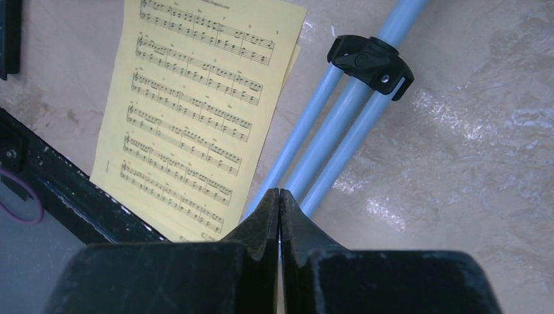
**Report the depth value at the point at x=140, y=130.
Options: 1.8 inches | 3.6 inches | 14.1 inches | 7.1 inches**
14.1 inches

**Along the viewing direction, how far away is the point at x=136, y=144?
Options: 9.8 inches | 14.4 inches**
14.4 inches

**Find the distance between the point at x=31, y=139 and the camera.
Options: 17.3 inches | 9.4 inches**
17.3 inches

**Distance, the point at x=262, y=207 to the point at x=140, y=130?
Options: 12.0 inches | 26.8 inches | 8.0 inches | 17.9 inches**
12.0 inches

